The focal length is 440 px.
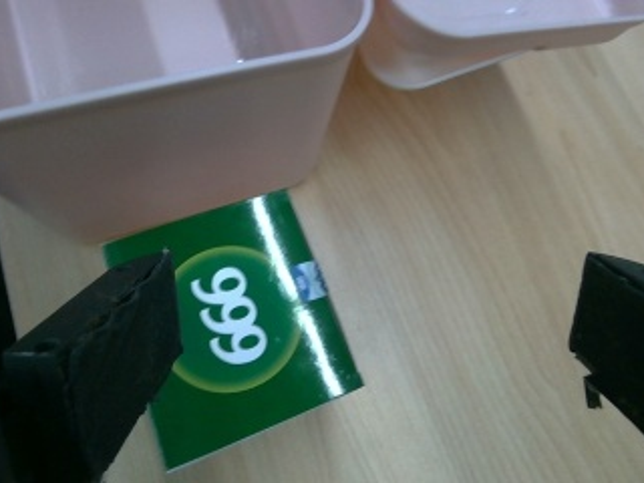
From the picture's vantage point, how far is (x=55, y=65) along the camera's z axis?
0.871 ft

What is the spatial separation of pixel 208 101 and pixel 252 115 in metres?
0.023

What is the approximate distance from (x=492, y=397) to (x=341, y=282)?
0.108 meters

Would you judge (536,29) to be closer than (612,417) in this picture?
Yes

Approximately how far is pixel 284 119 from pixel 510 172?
181 millimetres

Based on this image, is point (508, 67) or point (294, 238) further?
point (508, 67)

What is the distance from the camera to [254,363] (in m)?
0.162

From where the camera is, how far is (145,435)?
21.5 cm

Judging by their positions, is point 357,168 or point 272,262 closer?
point 272,262

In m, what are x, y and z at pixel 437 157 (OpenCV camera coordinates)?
(0.077, -0.055, 0.287)

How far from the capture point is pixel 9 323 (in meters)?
0.308

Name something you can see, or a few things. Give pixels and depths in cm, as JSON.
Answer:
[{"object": "table", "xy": [471, 262], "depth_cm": 26.8}, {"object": "case wall", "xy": [141, 172], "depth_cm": 18.0}, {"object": "box", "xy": [256, 341], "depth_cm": 16.5}]

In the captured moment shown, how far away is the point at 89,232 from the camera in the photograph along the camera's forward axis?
223 millimetres

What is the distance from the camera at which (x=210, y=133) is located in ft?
0.555

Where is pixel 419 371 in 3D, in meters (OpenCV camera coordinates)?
(0.055, 0.073, 0.245)

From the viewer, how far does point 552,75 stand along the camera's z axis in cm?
32.1

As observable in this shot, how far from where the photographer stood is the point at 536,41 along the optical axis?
0.627 feet

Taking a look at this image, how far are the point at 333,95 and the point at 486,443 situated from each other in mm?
201
